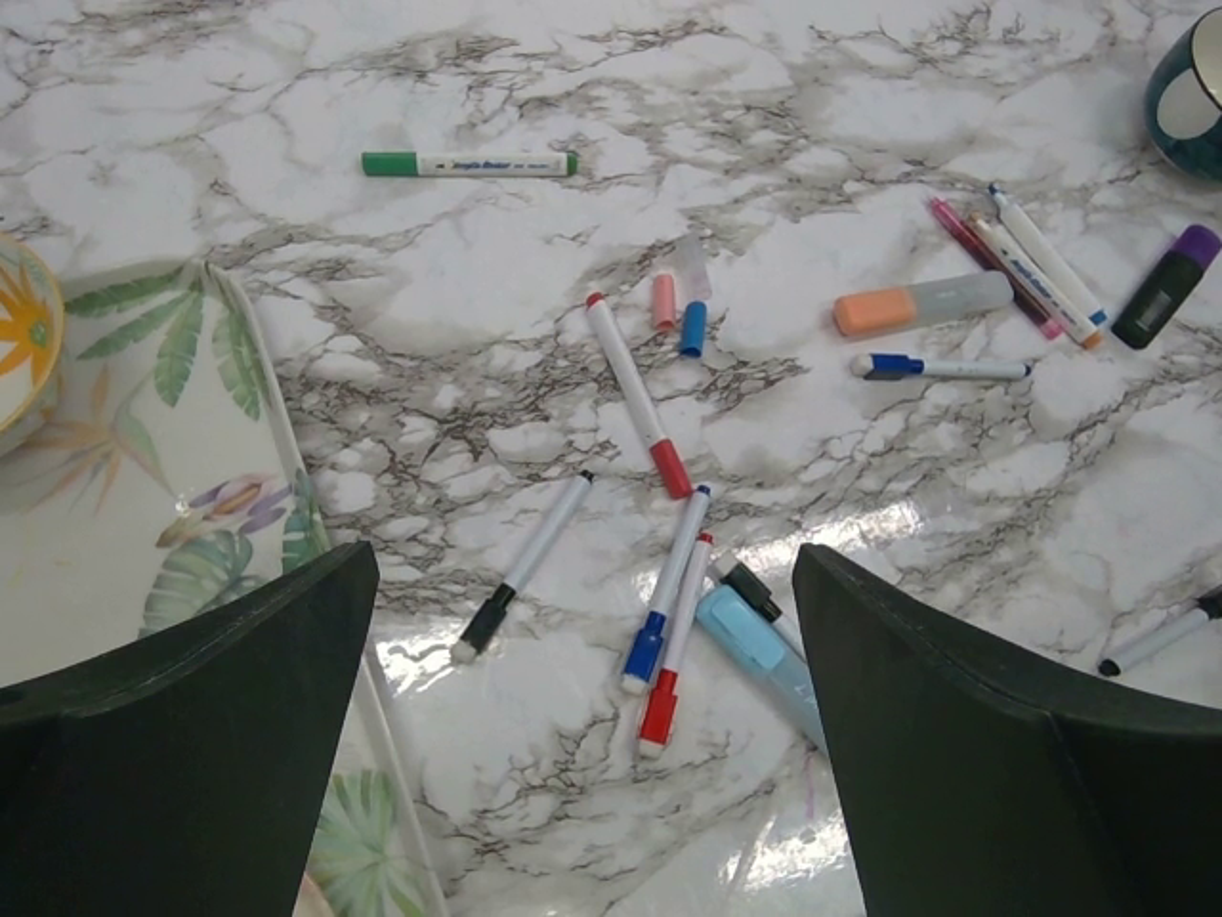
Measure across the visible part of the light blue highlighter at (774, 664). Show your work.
Actual size ≈ 2.4 cm
Endpoints: (756, 681), (791, 649)
Apparent size = sqrt((791 - 756)^2 + (681 - 649)^2) = 47 px
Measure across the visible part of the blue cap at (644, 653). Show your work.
Actual size ≈ 3.2 cm
Endpoints: (635, 679), (659, 614)
Apparent size = sqrt((659 - 635)^2 + (679 - 614)^2) = 69 px
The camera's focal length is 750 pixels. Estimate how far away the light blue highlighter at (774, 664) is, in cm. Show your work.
Depth = focal length * actual size / apparent size = 750 * 2.4 / 47 = 38.3 cm
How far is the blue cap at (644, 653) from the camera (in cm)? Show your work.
Depth = focal length * actual size / apparent size = 750 * 3.2 / 69 = 34.8 cm
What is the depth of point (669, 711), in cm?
34.9
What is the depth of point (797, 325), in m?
0.437
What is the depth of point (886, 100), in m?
0.503
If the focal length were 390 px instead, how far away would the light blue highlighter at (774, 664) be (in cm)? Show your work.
Depth = focal length * actual size / apparent size = 390 * 2.4 / 47 = 19.9 cm
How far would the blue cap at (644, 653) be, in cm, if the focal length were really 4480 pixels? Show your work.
Depth = focal length * actual size / apparent size = 4480 * 3.2 / 69 = 207.8 cm
